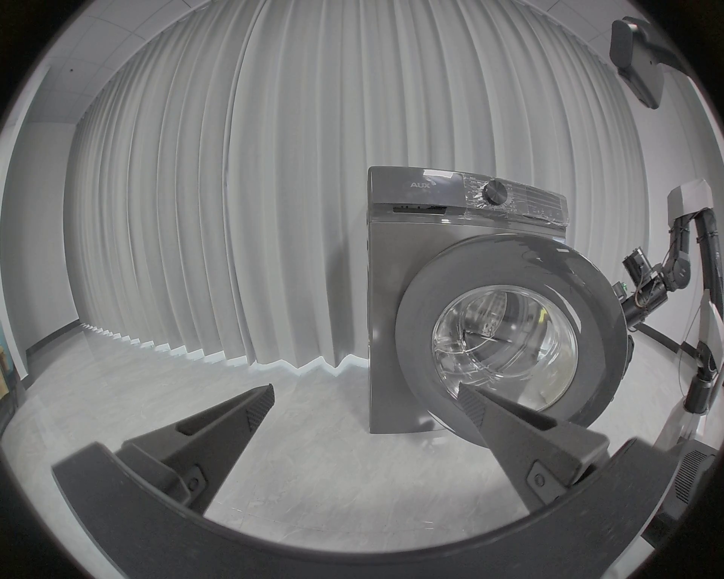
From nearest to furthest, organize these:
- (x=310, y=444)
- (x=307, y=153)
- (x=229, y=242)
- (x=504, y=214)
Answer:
(x=504, y=214) < (x=310, y=444) < (x=307, y=153) < (x=229, y=242)

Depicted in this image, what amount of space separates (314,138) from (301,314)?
801mm

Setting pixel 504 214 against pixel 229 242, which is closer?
pixel 504 214

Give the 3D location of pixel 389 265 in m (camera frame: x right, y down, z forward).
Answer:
(0.064, -0.054, 0.447)

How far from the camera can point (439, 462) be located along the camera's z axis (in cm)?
50.1

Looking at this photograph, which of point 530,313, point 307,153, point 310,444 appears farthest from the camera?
point 307,153

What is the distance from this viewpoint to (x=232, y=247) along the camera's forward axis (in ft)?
2.701

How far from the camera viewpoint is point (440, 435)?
60.6 cm

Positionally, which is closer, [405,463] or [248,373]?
[405,463]

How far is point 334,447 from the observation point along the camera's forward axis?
1.916 feet

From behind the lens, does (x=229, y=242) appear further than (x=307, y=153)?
Yes

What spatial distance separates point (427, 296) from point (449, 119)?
2.950 ft

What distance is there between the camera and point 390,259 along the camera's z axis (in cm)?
44.3

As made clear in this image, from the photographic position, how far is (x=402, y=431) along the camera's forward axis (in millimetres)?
616

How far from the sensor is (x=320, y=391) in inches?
34.10

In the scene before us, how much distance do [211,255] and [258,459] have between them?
941 millimetres

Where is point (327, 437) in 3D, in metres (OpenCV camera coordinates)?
(-0.130, 0.557, 0.624)

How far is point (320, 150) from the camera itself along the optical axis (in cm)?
70.5

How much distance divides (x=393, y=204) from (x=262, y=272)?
2.462 ft

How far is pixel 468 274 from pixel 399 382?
1.175ft

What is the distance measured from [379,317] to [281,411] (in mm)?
650

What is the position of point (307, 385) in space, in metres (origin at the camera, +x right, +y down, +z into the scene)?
(-0.267, 0.481, 0.899)

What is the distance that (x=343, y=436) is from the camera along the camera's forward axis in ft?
2.075
